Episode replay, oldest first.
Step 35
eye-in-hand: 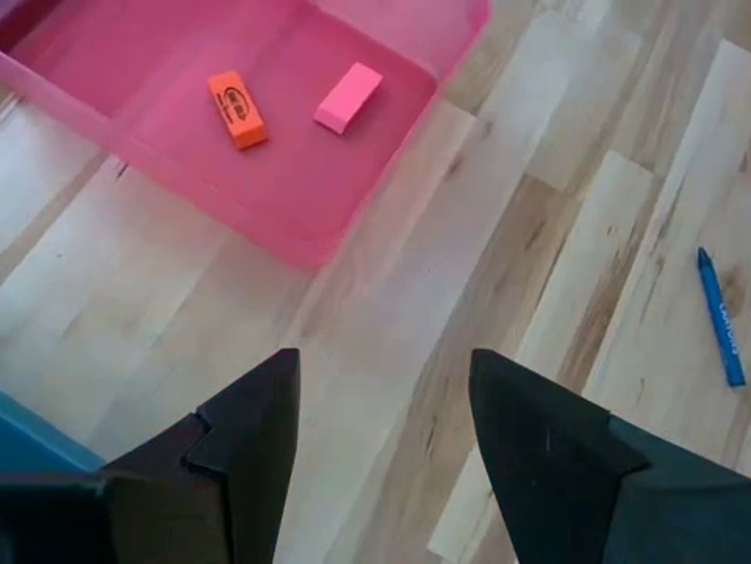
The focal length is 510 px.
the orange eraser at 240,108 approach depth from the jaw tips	9.3 inches
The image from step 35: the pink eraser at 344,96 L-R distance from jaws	left: 0.5 inches
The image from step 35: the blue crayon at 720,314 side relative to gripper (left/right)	right
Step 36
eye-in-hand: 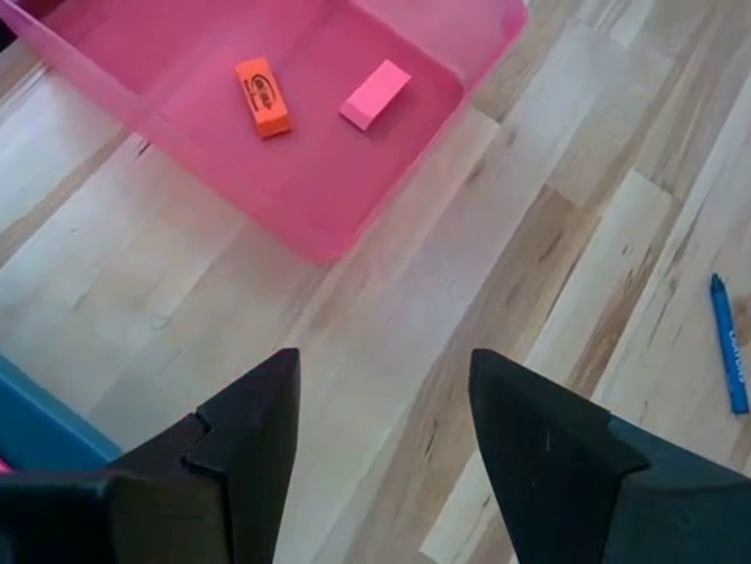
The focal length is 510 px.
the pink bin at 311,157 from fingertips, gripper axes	left: 1.3 inches; up: 0.9 inches; forward: 9.0 inches
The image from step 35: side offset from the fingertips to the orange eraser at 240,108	left: 3.1 inches
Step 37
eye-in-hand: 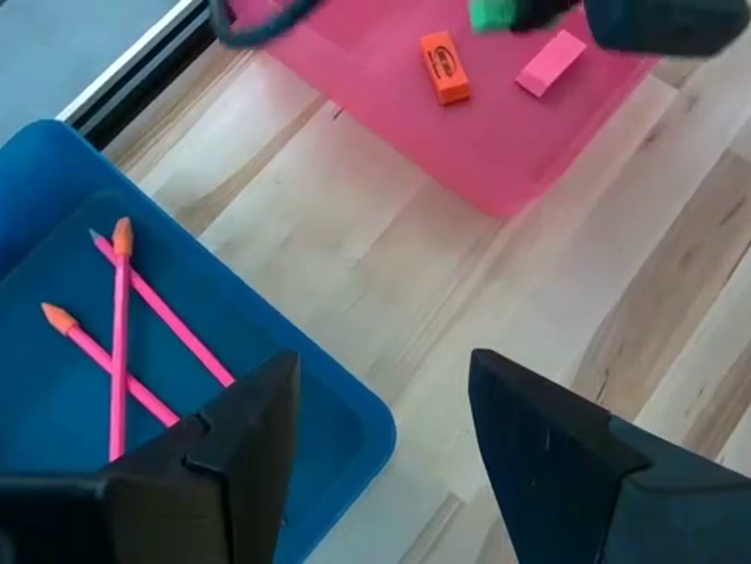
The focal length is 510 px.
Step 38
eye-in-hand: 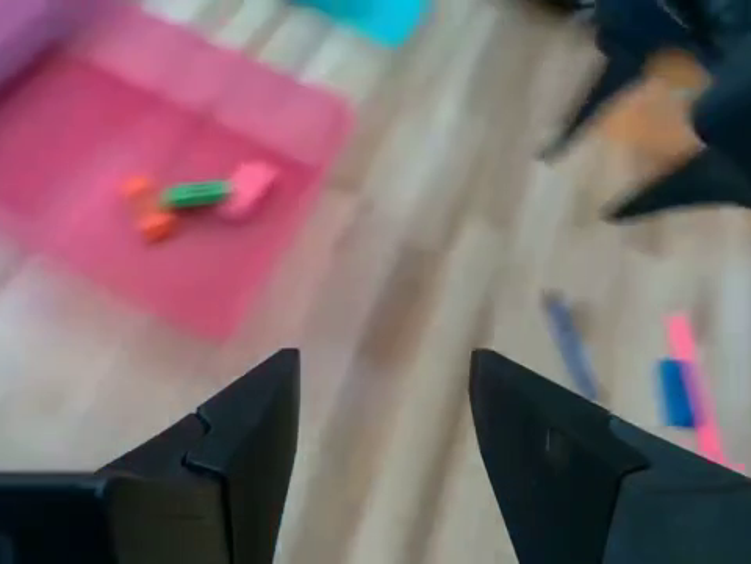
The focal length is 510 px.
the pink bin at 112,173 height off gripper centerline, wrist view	up: 0.3 inches
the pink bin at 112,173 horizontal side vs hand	left
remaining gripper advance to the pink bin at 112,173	11.2 inches
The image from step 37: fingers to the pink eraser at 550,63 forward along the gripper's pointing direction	10.7 inches
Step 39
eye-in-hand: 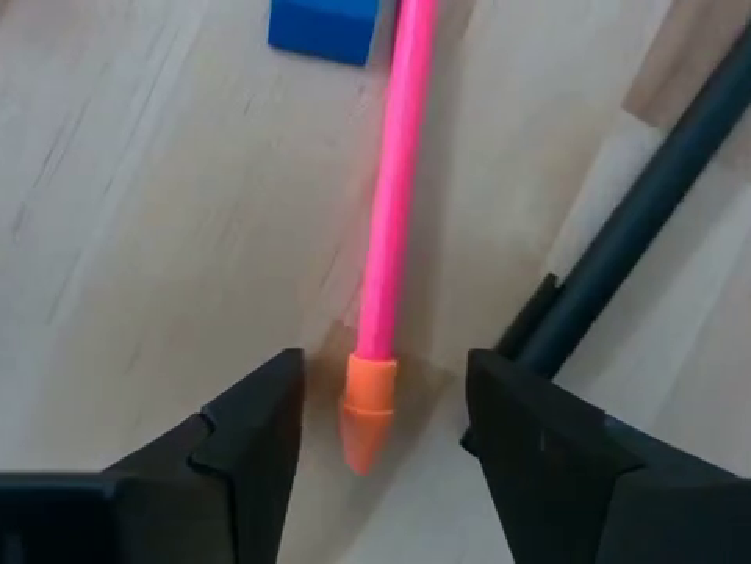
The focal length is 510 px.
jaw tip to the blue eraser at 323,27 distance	2.9 inches
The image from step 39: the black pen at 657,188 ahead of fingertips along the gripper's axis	0.6 inches
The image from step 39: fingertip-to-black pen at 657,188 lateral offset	right: 2.3 inches
